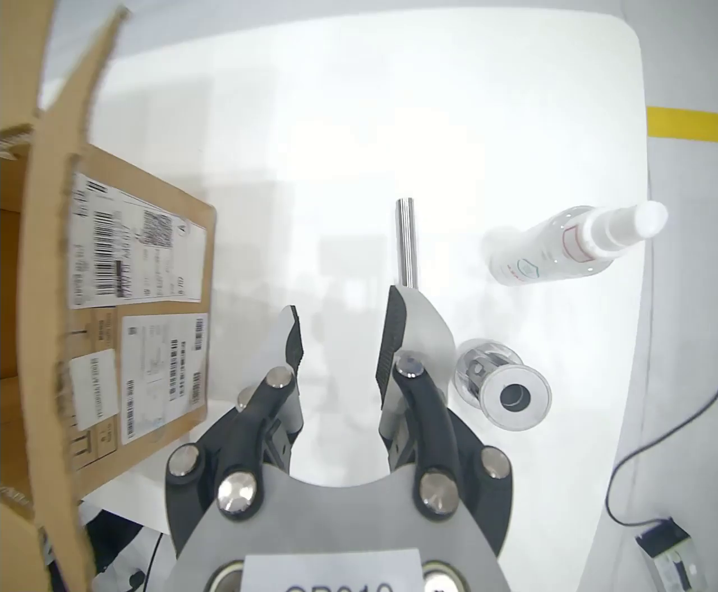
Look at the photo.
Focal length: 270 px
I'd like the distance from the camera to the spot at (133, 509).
Roughly 31.1 centimetres

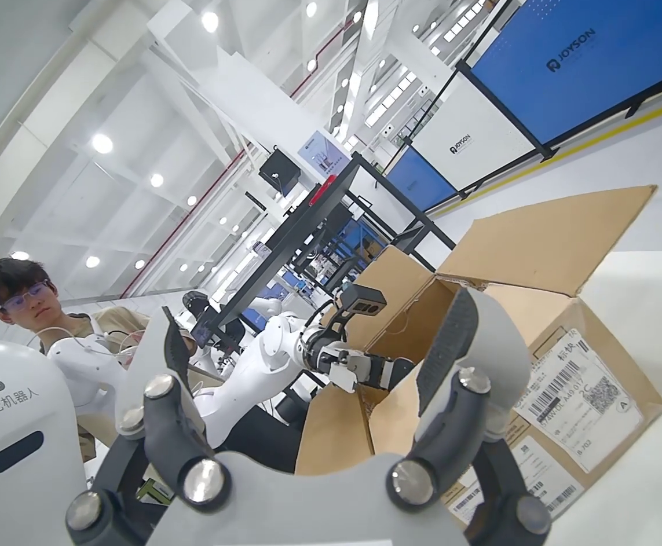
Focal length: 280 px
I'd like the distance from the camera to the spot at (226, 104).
Roughly 379.5 centimetres

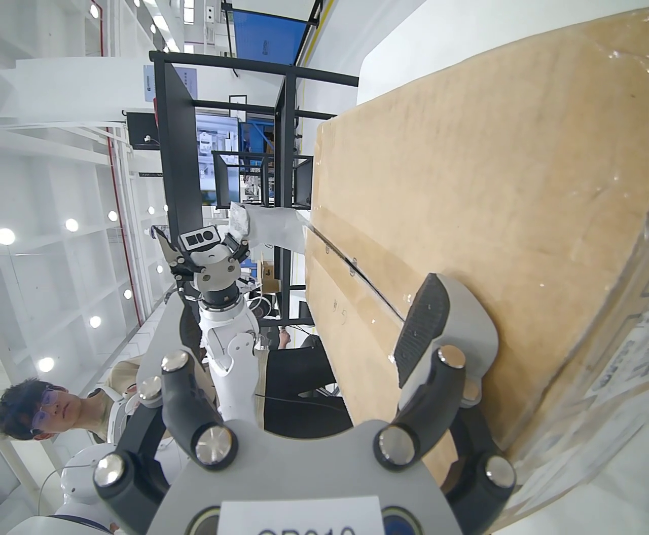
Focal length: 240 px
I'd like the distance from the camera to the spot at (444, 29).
Roughly 28.7 centimetres

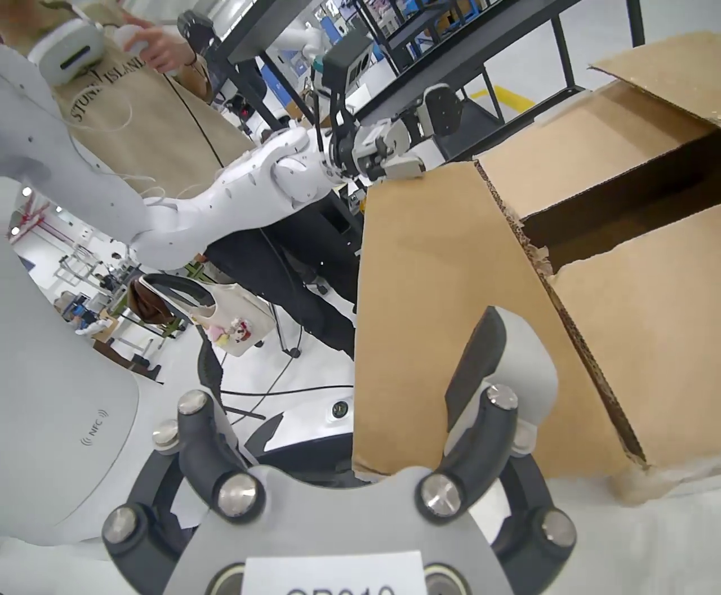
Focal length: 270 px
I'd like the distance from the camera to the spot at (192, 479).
Roughly 6.2 centimetres

